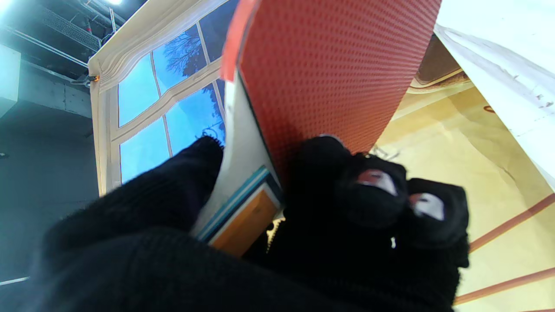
1. Where along the depth axis is the spot at pixel (37, 66), counting from the camera, in feet?
7.3
2. Could you work out the distance between the spot at pixel (546, 131) and the spot at pixel (37, 66), in feet?
11.1
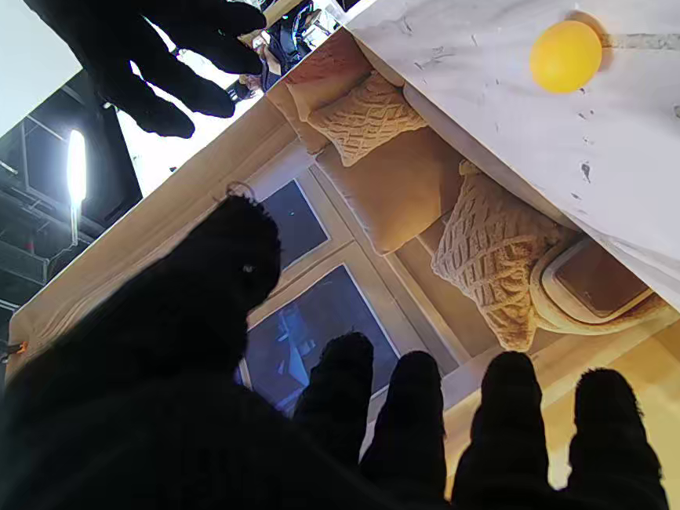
3. Where along the depth axis is the spot at pixel (247, 180), counting from the camera, in feet?
3.1
4. Could you work out the distance between the spot at pixel (274, 357) and the spot at pixel (70, 250), in feet?
10.5
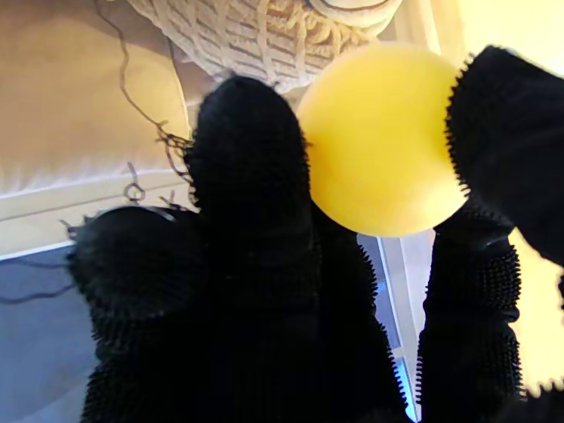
5. Where along the depth axis is the spot at pixel (303, 38), counting from the camera, in feet?
1.5
6. Could you work out the distance between the spot at pixel (494, 173) and the spot at pixel (303, 38), in feet?
1.5
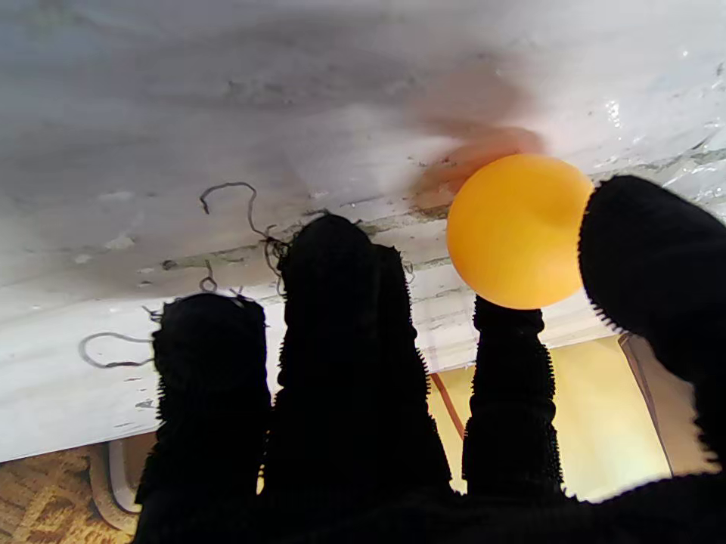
7. Where along the depth axis is the spot at pixel (79, 87), counting from the camera, in feet?
0.2
8. Could you work out the distance between the spot at pixel (473, 293) and the spot at pixel (113, 122), in feet?
0.6
